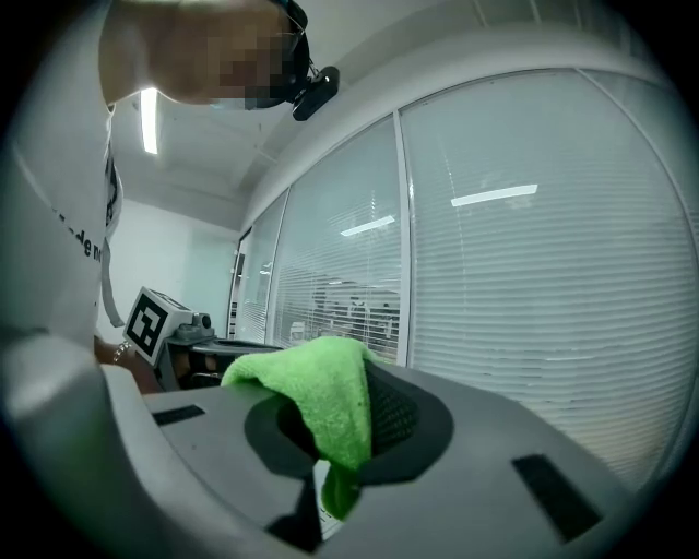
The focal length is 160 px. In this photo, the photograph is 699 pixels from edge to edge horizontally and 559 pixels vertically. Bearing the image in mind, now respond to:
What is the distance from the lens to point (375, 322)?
58.3cm

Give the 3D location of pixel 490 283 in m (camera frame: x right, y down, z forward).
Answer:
(0.366, 0.011, 0.360)

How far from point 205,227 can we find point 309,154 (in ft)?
7.82

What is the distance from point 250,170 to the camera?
2268 millimetres

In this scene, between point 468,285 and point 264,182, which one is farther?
point 264,182

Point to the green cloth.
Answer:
(324,409)

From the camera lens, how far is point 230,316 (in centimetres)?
247.0

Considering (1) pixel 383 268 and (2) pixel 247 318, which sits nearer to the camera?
(1) pixel 383 268

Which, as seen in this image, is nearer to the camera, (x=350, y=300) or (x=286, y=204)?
(x=350, y=300)

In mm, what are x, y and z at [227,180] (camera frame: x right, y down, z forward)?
(-2314, -1840, 2392)

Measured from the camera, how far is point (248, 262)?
6.014 feet

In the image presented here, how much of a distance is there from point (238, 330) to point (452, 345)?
2.19 m

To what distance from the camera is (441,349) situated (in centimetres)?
42.0

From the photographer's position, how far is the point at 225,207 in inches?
97.05

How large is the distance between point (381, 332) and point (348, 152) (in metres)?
1.02

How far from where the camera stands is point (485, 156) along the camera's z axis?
1.243 feet

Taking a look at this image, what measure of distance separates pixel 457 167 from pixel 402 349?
638mm

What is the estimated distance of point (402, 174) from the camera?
587 millimetres
